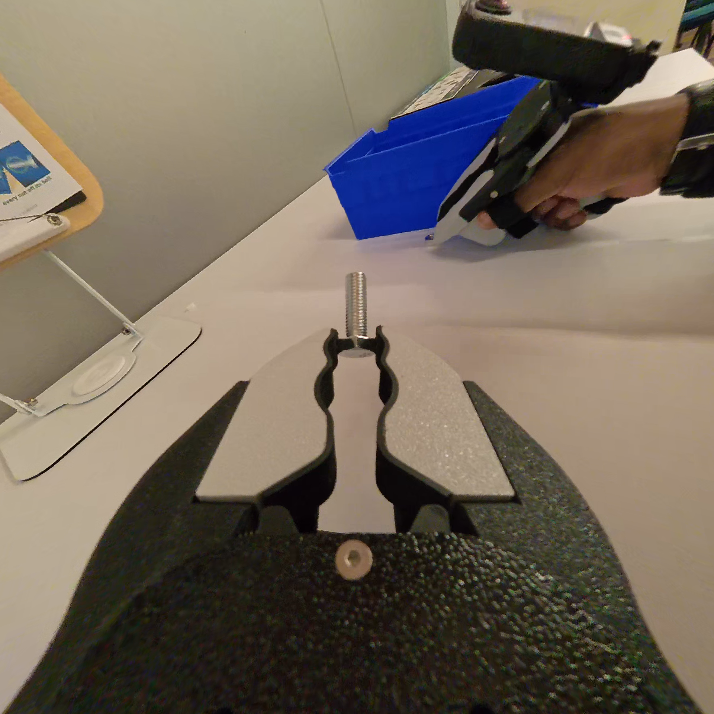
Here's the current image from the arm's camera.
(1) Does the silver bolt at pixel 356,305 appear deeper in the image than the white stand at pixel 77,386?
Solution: Nope
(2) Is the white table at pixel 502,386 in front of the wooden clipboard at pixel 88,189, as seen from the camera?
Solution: Yep
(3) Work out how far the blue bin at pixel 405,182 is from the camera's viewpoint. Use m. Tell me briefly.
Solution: 0.344 m, roughly.
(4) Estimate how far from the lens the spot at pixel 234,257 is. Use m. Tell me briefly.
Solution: Around 0.561 m.
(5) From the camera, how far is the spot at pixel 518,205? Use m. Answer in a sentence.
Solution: It's roughly 0.260 m from the lens.
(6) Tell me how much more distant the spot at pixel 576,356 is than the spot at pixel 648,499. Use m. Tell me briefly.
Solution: Looks like 0.062 m.
